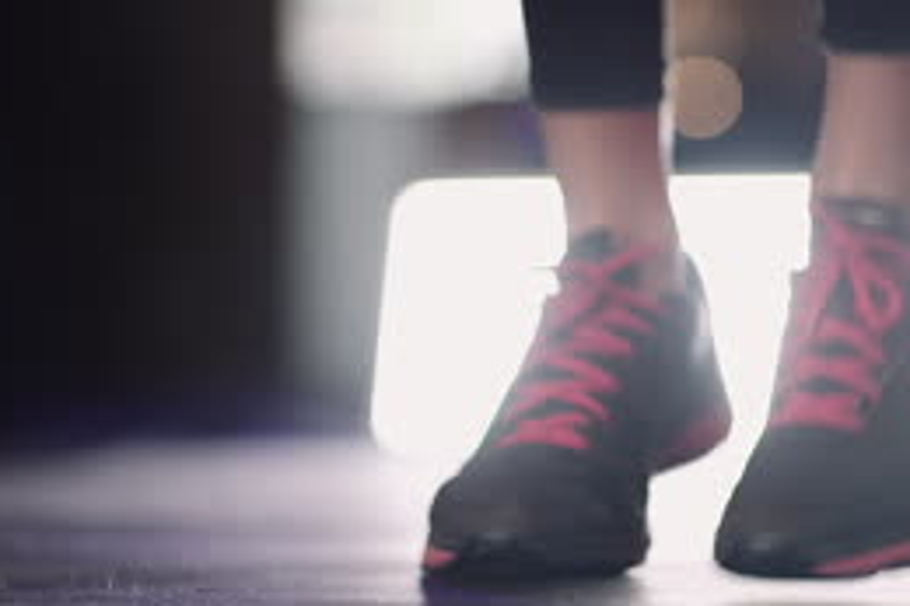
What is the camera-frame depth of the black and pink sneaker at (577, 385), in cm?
167.9
